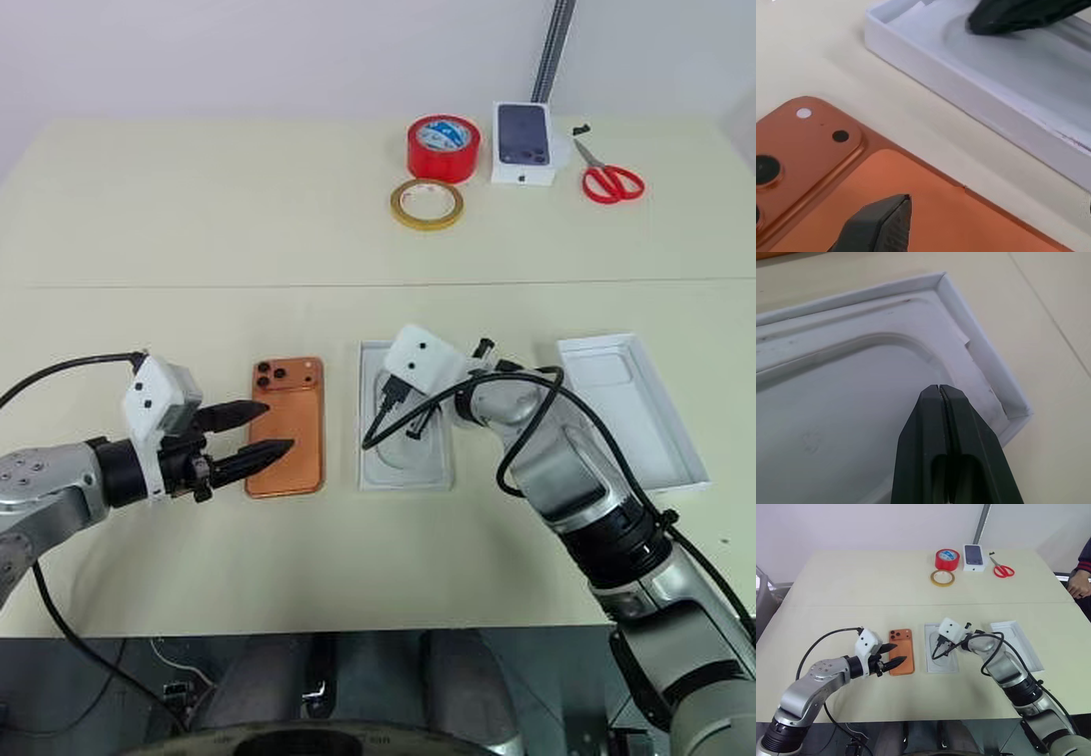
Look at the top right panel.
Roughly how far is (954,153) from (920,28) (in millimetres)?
86

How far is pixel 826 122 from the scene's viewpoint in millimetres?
176

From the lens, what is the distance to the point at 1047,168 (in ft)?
0.598

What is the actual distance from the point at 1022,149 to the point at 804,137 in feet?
0.321

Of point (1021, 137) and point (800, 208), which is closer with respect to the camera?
point (800, 208)

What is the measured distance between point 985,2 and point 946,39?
3.0cm

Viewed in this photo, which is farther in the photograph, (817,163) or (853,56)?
(853,56)

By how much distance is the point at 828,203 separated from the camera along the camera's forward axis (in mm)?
149

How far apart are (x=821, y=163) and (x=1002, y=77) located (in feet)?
0.347

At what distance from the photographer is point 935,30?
236mm

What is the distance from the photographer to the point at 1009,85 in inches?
8.31

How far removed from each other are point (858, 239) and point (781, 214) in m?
0.079

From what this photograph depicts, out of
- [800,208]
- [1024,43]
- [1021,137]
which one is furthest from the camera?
[1024,43]

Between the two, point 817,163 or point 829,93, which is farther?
point 829,93

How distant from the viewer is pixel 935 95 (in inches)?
8.27

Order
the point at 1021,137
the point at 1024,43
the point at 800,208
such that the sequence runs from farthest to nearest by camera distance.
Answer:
1. the point at 1024,43
2. the point at 1021,137
3. the point at 800,208

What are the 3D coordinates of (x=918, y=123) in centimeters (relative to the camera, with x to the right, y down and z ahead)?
(-0.2, -0.1, 19.6)

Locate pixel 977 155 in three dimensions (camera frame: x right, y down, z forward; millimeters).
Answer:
(25, 14, 185)

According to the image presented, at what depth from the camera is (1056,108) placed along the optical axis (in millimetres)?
203

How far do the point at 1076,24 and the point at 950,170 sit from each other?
0.131 m

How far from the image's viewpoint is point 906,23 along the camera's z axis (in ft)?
0.781

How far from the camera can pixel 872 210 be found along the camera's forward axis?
8.9 cm

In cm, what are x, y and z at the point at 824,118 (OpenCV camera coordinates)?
(-4.2, -0.3, 17.8)
